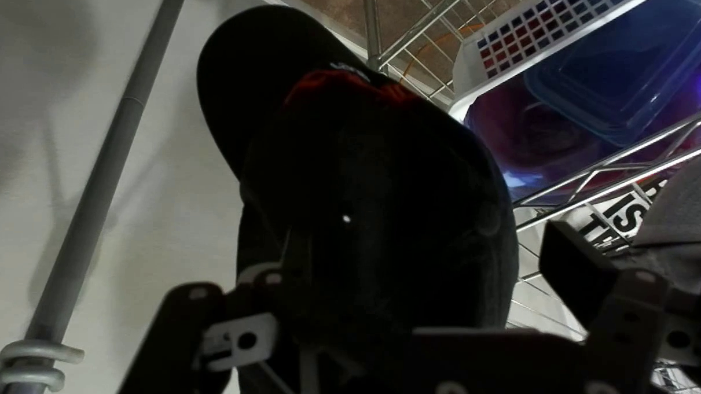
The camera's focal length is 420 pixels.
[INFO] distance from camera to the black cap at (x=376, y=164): 18.2 centimeters
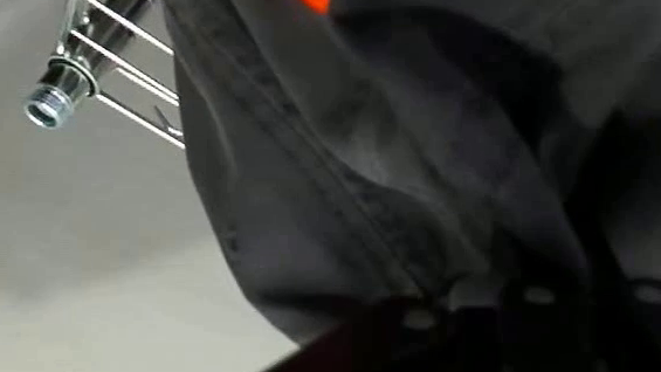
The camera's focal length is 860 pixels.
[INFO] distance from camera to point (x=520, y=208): 14.6 centimeters
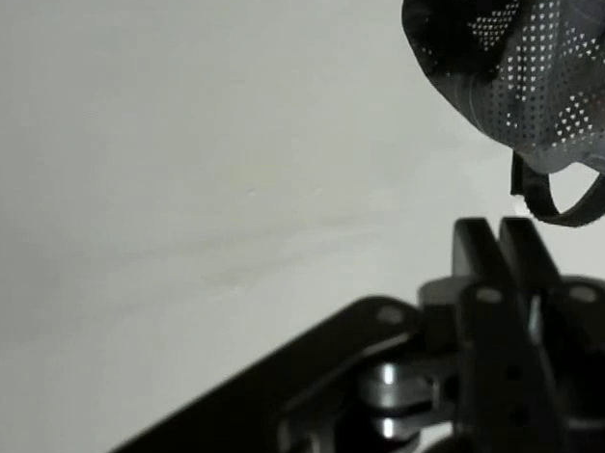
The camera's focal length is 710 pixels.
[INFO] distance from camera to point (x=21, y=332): 100.3 centimeters
